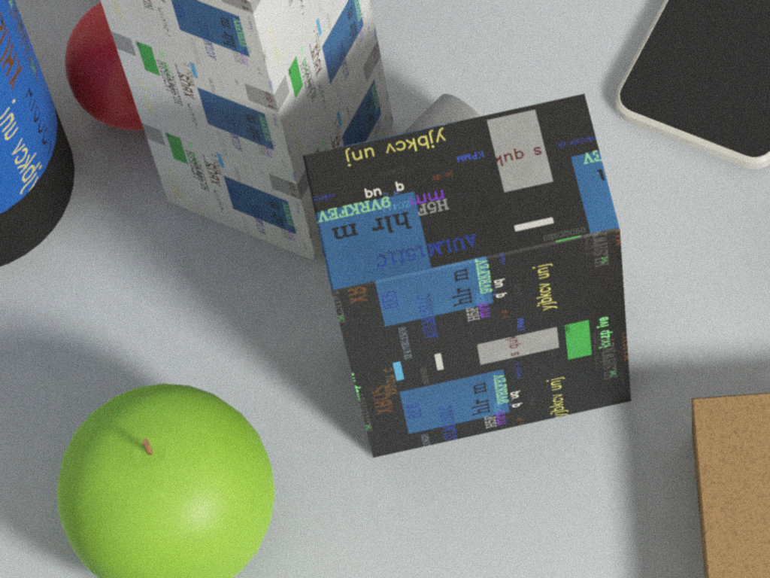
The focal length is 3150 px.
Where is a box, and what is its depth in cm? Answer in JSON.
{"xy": [475, 274], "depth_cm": 113.3}
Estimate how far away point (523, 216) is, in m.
1.13
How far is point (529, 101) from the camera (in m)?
1.32
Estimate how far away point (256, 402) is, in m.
1.27
